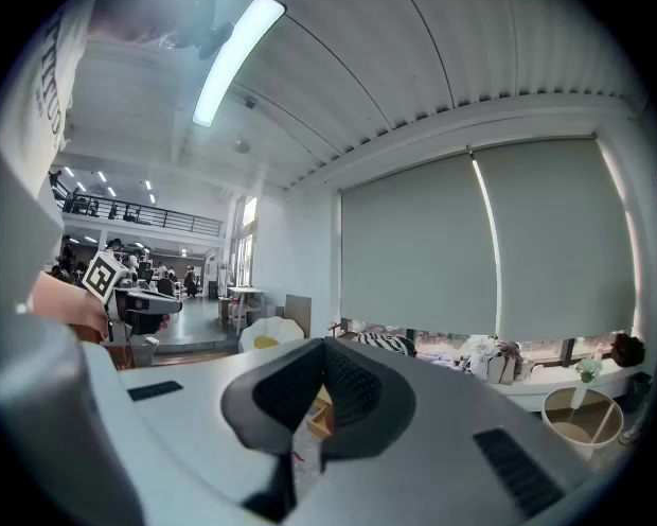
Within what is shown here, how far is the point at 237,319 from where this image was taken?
2.34 m

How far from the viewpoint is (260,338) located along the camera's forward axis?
6.694ft

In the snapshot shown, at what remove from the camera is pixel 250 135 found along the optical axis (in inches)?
59.00

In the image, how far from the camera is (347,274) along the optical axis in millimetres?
2113

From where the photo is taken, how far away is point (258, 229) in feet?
12.15

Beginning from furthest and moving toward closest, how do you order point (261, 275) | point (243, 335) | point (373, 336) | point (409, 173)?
1. point (261, 275)
2. point (243, 335)
3. point (409, 173)
4. point (373, 336)

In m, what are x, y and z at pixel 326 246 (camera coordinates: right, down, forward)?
(-0.022, -0.219, 2.121)

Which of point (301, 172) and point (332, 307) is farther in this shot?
point (301, 172)

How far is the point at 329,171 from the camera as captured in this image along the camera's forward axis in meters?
2.10

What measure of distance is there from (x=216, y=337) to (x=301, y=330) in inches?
53.98

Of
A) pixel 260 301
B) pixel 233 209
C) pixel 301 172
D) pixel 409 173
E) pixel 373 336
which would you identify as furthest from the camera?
pixel 233 209

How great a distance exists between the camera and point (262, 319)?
2.29 metres

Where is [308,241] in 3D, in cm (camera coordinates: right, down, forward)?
(-29.4, -32.6, 236.9)

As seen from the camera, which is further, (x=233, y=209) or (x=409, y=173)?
(x=233, y=209)

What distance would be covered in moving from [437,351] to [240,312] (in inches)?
108.68

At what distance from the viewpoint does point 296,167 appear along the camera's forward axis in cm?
220.4

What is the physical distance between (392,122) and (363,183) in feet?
2.79

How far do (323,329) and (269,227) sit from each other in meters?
2.40

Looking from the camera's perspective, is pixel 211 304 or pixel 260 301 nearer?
pixel 260 301

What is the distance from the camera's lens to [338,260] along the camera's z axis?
217.5 centimetres

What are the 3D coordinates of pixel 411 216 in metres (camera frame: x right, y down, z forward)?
(0.900, -0.498, 1.590)

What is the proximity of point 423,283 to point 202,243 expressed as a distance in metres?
7.44

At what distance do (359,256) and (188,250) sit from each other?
22.240 feet
